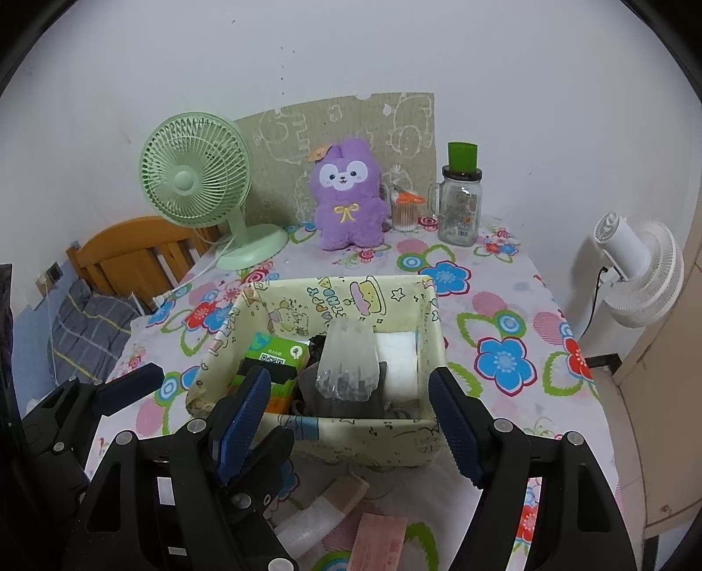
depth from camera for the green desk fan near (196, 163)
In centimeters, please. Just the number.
33.2
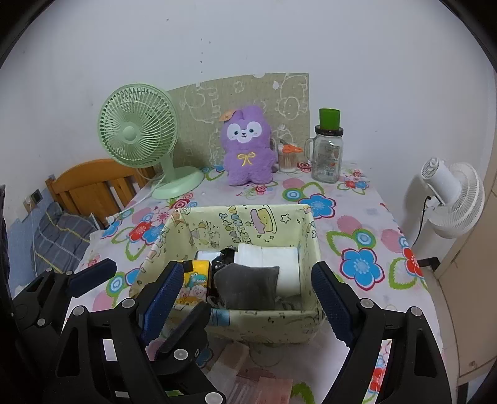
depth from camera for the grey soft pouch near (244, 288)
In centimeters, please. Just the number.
18.8
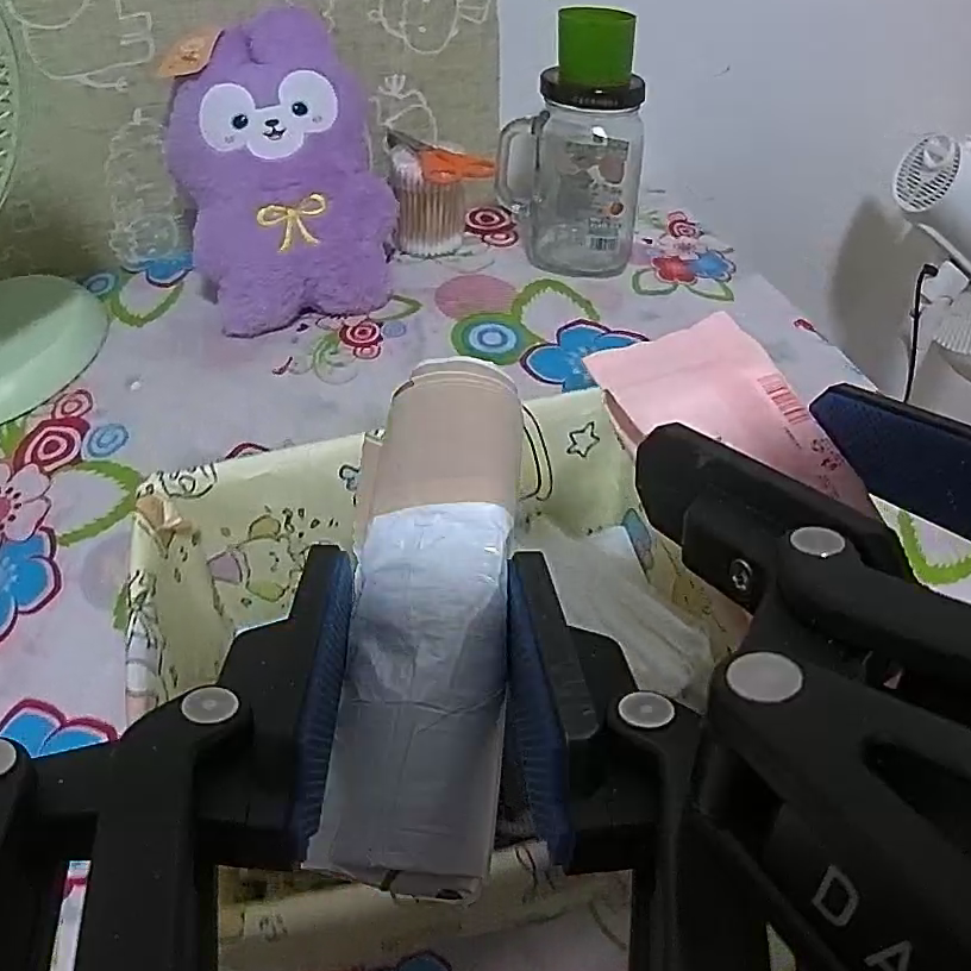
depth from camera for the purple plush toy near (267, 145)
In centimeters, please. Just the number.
44.2
